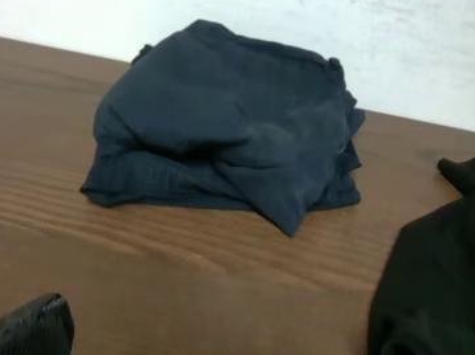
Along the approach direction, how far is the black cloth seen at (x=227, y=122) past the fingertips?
0.252 meters
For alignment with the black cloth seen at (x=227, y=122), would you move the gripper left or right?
Left
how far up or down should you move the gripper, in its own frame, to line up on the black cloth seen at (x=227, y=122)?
Down by 0.050 meters
